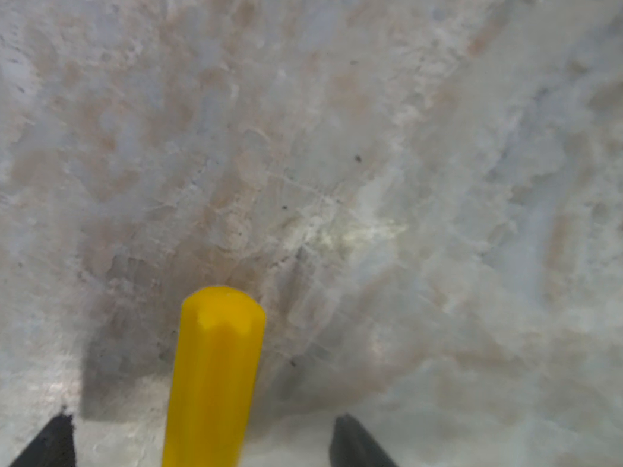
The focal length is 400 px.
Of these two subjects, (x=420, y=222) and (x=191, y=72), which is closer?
(x=191, y=72)

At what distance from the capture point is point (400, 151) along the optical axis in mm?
94

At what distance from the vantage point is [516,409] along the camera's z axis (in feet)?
0.385

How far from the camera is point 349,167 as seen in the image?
9.2cm

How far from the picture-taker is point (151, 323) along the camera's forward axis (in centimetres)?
9.2

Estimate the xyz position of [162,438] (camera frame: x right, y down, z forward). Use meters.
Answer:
(-0.039, 0.050, 0.101)

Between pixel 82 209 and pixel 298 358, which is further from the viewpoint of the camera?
pixel 298 358

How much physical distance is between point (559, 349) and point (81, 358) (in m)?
0.115

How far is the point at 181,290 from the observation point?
0.091m

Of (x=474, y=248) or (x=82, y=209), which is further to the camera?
(x=474, y=248)

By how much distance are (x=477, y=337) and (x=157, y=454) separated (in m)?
0.084

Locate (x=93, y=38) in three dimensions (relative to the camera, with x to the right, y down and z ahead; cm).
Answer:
(-4.4, -3.8, 7.2)

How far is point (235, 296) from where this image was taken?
8.4cm

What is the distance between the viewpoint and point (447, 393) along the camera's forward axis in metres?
0.113

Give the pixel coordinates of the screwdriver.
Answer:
(213,348)

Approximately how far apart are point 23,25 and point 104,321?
6.4 centimetres

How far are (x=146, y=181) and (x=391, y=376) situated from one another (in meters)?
0.074

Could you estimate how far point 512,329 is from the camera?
0.364ft
